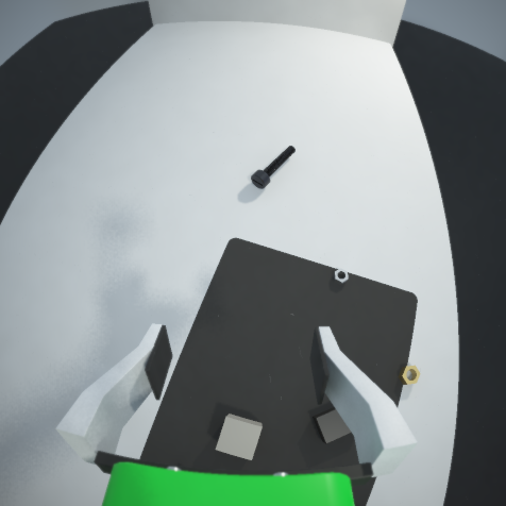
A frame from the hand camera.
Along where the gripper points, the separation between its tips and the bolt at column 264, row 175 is 0.367m.
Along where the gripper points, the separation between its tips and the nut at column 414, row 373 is 0.132m.
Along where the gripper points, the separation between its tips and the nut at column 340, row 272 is 0.256m.
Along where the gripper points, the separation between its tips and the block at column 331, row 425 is 0.077m.
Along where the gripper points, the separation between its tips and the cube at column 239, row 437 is 0.057m.
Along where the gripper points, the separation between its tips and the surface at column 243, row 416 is 0.101m.
